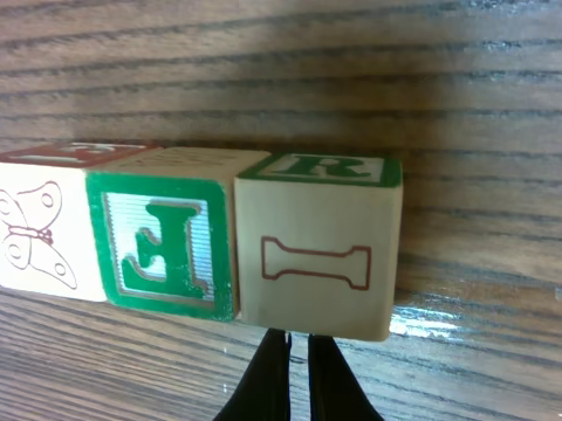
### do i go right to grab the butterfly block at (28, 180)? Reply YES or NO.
NO

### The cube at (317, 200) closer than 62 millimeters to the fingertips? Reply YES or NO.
YES

